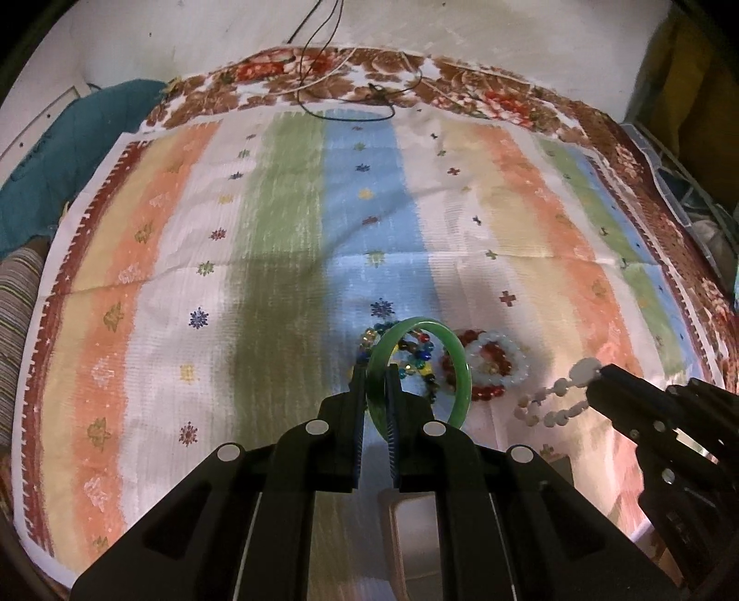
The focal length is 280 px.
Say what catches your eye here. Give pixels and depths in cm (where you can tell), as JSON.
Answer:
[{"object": "white bead strand", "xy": [552, 402]}, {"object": "striped cloth", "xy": [287, 222], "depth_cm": 31.7}]

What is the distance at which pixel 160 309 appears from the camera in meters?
0.24

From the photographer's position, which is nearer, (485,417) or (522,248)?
(485,417)

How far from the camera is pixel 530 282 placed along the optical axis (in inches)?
12.16

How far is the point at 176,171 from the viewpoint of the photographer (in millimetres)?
354

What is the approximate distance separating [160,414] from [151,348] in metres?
0.07

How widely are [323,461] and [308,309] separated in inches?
8.19

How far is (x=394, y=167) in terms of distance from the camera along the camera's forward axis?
1.279 feet

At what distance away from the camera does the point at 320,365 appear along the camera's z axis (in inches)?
9.52

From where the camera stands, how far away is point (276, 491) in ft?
0.18

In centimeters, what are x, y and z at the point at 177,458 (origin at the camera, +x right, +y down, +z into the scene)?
(-17.1, 13.3, 17.5)

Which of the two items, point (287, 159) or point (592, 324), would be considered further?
point (287, 159)

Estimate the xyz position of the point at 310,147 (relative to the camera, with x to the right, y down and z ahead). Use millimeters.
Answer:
(-103, -251, 396)

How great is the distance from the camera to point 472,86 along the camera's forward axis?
1.887 feet

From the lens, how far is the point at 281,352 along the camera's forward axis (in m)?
0.24

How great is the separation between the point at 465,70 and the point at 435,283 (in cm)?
74.8

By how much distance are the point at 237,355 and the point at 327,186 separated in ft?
0.81

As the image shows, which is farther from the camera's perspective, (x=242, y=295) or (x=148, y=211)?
(x=148, y=211)
